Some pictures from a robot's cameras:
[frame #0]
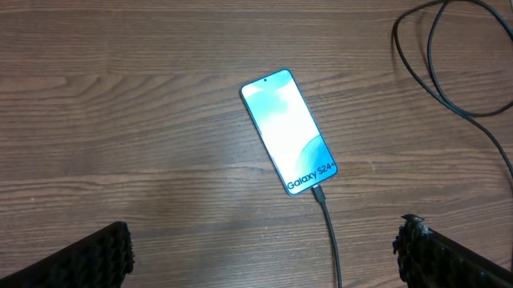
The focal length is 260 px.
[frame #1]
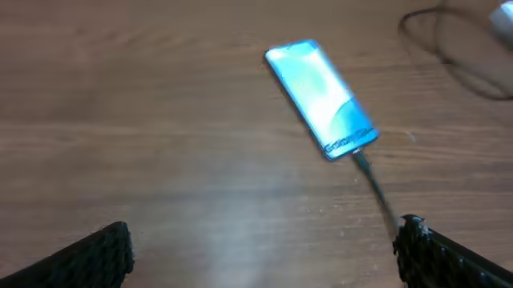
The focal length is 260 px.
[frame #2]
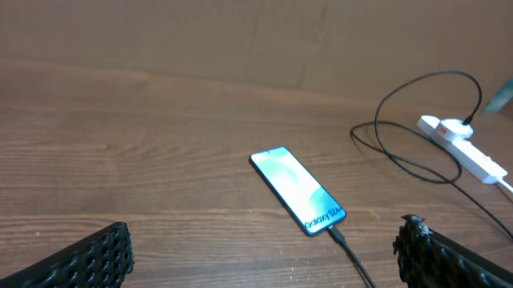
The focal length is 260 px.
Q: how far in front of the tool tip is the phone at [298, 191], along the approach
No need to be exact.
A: 24cm
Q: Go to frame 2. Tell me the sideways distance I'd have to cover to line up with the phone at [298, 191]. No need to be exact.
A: 6cm to the right
